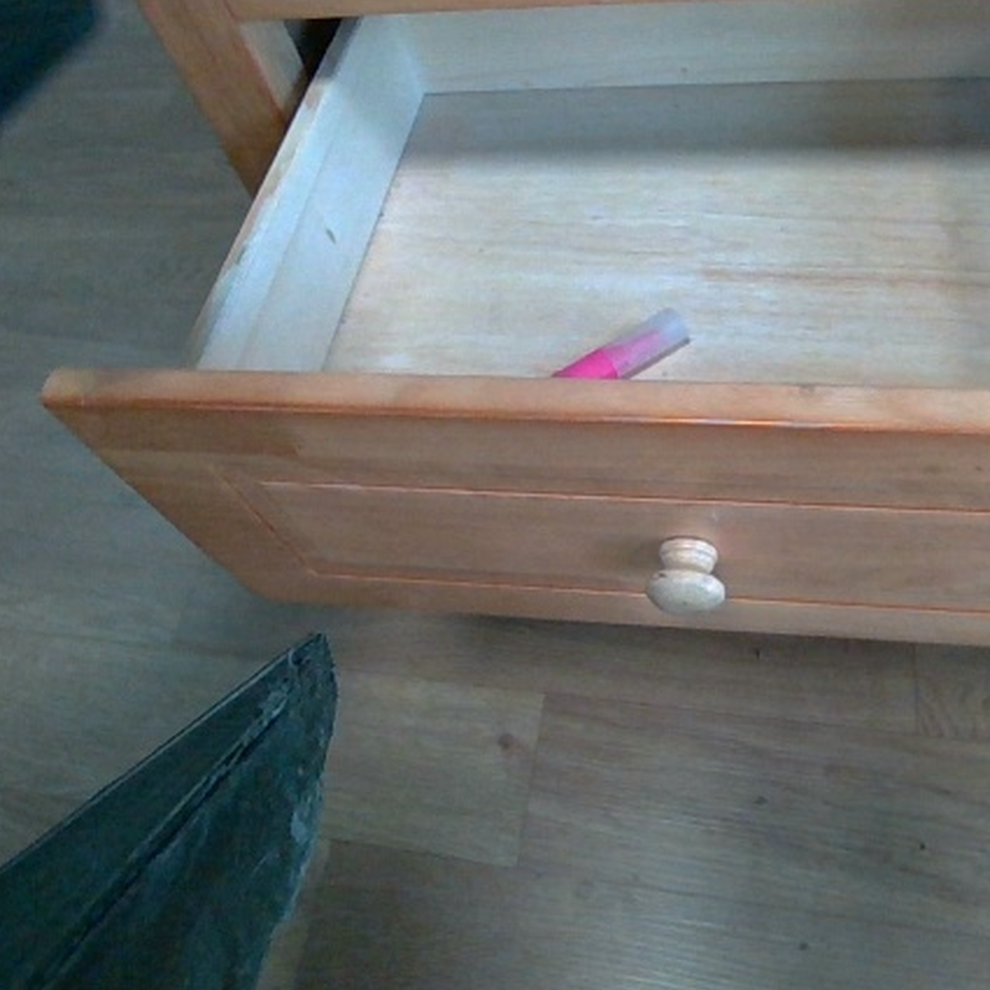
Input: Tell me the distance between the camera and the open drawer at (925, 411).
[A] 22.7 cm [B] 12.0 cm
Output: [A] 22.7 cm
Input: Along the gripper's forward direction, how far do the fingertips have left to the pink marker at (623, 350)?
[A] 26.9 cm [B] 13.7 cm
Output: [A] 26.9 cm
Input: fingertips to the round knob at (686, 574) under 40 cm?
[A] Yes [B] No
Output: [A] Yes
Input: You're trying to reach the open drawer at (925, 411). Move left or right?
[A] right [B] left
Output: [A] right
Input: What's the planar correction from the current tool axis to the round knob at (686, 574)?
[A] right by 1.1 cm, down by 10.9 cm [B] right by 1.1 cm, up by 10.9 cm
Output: [A] right by 1.1 cm, down by 10.9 cm
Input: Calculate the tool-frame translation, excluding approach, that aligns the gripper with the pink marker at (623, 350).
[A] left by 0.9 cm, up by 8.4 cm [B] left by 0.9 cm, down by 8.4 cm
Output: [B] left by 0.9 cm, down by 8.4 cm
